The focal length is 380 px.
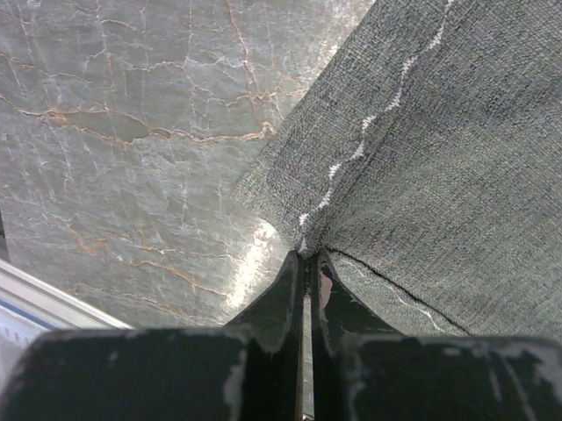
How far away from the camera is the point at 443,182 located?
0.158 metres

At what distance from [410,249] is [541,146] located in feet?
0.231

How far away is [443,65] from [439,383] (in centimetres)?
13.4

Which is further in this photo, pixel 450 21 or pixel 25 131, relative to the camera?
pixel 25 131

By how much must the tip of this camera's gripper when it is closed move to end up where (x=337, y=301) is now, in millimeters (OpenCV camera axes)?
(3, 3, -56)

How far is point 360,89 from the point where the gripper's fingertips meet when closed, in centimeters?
7.0

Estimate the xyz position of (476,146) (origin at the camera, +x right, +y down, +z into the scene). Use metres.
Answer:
(0.079, -0.026, 0.146)

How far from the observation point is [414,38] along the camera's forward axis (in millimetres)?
134

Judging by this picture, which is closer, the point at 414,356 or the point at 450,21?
the point at 414,356

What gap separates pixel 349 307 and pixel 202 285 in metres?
0.187

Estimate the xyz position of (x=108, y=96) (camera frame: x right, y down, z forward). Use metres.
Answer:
(-0.088, -0.058, 0.201)

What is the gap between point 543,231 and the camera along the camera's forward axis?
0.509 feet

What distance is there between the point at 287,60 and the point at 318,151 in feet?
0.132

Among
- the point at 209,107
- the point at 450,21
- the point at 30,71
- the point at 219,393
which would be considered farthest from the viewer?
the point at 30,71

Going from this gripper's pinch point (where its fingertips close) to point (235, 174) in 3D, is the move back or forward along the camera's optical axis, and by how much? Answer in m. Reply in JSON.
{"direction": "forward", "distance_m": 0.052}

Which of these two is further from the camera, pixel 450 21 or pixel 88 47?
pixel 88 47

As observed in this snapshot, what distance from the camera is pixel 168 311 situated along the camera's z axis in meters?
0.290

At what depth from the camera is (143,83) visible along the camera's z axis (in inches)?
7.50

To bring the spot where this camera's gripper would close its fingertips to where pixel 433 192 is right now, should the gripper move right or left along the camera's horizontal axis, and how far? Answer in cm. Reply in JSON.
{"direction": "right", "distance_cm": 5.6}

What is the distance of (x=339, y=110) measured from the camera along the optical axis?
15.5 cm

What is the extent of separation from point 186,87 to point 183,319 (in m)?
0.177

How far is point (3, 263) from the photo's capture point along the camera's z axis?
1.084ft

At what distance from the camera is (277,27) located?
0.154 m

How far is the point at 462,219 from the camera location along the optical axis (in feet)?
0.535

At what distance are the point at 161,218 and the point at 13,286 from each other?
0.656ft

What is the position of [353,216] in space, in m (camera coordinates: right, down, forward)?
(0.035, 0.003, 0.181)

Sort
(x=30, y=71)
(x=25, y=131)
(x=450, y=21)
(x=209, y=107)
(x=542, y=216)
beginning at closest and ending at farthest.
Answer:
(x=450, y=21) → (x=542, y=216) → (x=209, y=107) → (x=30, y=71) → (x=25, y=131)
